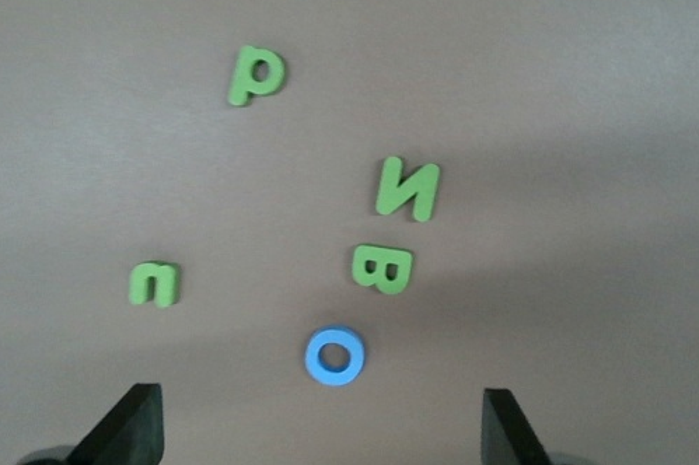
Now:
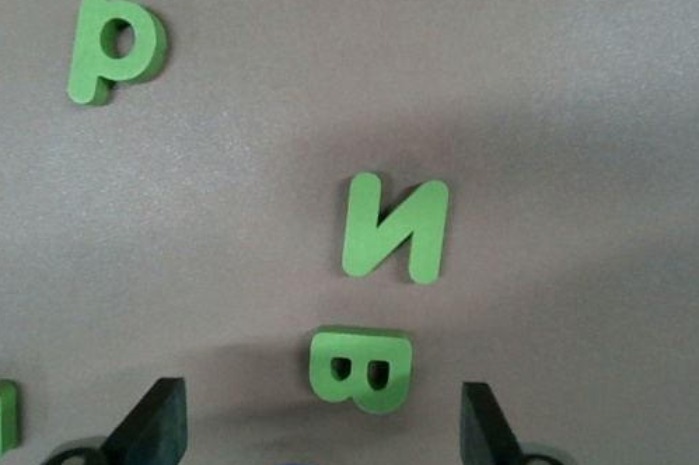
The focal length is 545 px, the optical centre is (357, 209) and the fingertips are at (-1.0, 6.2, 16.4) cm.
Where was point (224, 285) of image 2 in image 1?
[305, 214]
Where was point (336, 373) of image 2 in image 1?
[368, 269]
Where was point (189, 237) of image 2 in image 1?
[287, 186]
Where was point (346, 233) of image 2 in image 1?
[379, 190]
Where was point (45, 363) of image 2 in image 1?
[197, 254]
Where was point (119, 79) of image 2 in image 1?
[258, 93]
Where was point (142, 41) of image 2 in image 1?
[273, 73]
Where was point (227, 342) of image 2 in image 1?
[304, 248]
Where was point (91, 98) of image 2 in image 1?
[242, 103]
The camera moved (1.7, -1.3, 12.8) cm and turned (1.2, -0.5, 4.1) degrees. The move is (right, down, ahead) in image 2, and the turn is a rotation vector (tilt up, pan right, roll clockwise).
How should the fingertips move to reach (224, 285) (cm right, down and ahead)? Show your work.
Same point in image 1: (305, 214)
Lens distortion: small
Corrected for the turn = (305, 214) rotated by (-1.2, 0.5, -4.1) degrees = (311, 229)
Parallax in x = 311 - 224 = 87 px
Pixels from centre = 311 - 357 = -46 px
Depth = (focal length · move right - pixels from centre · move ahead) / parallax = (545 · 1.7 - (-46) · 12.8) / 87 = (926.5 - (-588.8)) / 87 = 1515.3 / 87 = 17.4 cm
Right of the camera = (x - centre x) · depth / focal length = (224 - 357) · 17.4 / 545 = -4.2 cm
Down from the camera = (y - centre y) · depth / focal length = (285 - 209) · 17.4 / 545 = 2.4 cm
Offset = (right, down, depth) - fingertips = (-4.2, 2.4, 17.4) - (-1.0, 6.2, 16.4) = (-3.2, -3.8, 1.0) cm
Between the fingers? no
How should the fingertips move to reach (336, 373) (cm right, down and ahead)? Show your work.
Same point in image 1: (368, 269)
Lens distortion: small
Corrected for the turn = (368, 269) rotated by (-1.2, 0.5, -4.1) degrees = (377, 279)
Parallax in y = 279 - 373 = -94 px
Pixels from centre = 279 - 209 = 70 px
Depth = (focal length · move down - pixels from centre · move ahead) / parallax = (545 · (-1.3) - 70 · 12.8) / (-94) = (-708.5 - 896) / (-94) = -1604.5 / (-94) = 17.1 cm
Right of the camera = (x - centre x) · depth / focal length = (336 - 357) · 17.1 / 545 = -0.7 cm
Down from the camera = (y - centre y) · depth / focal length = (373 - 209) · 17.1 / 545 = 5.1 cm
Offset = (right, down, depth) - fingertips = (-0.7, 5.1, 17.1) - (-1.0, 6.2, 16.4) = (0.3, -1.1, 0.7) cm
Between the fingers? maybe
